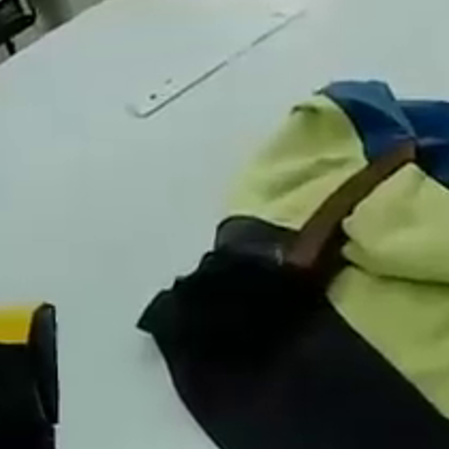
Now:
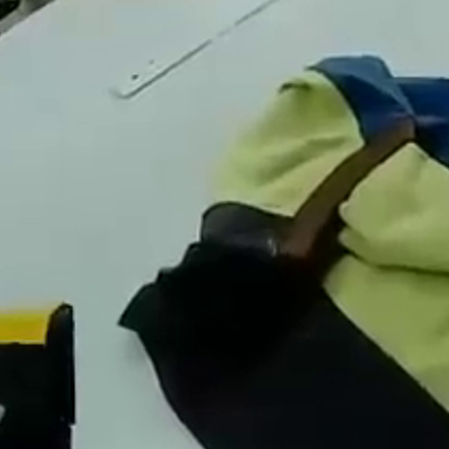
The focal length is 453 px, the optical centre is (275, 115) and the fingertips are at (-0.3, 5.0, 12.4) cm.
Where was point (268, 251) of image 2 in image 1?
[275, 260]
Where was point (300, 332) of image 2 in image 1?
[304, 336]
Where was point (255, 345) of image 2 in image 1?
[263, 347]
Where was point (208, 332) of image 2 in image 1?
[219, 335]
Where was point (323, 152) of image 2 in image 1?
[329, 171]
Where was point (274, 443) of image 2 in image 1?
[279, 438]
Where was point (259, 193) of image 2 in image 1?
[270, 208]
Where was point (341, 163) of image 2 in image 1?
[345, 181]
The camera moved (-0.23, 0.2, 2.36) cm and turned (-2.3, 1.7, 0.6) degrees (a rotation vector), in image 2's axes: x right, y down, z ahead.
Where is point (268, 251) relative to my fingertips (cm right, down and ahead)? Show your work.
In image 1: (275, 260)
Lens distortion: too large to triangulate
Depth ≈ 23.1 cm
Right of the camera ≈ -0.4 cm
Down from the camera ≈ 7.2 cm
From the fingertips = (right, down, depth) − fingertips = (-0.4, 7.2, 23.1) − (-0.3, 5.0, 12.4) = (-0.1, 2.2, 10.7) cm
Between the fingers? no
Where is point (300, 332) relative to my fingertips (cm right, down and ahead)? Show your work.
In image 1: (304, 336)
Lens distortion: too large to triangulate
Depth ≈ 23.5 cm
Right of the camera ≈ 1.4 cm
Down from the camera ≈ 12.3 cm
From the fingertips = (right, down, depth) − fingertips = (1.4, 12.3, 23.5) − (-0.3, 5.0, 12.4) = (1.7, 7.3, 11.1) cm
Between the fingers? no
